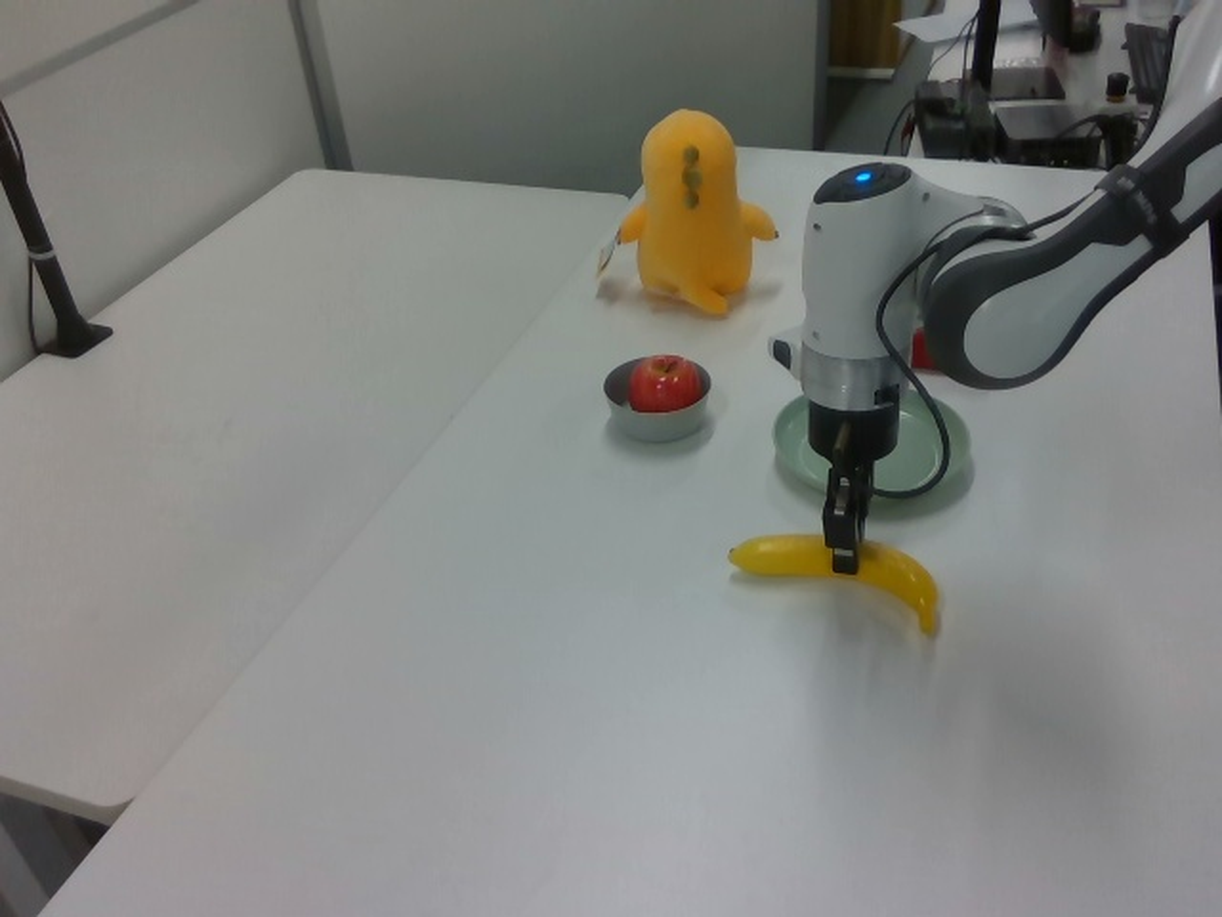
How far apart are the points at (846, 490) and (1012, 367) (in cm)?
20.7
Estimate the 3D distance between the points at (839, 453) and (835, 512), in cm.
4.9
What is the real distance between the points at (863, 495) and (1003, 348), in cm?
23.1
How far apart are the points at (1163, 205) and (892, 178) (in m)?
0.18
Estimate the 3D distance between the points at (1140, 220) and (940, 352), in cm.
15.2
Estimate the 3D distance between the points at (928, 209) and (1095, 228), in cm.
12.9
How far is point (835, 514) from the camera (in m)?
0.96
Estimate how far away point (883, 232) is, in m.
0.84
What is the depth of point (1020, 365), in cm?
79.7
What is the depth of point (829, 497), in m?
1.00
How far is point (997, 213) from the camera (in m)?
0.87
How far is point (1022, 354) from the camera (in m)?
0.79
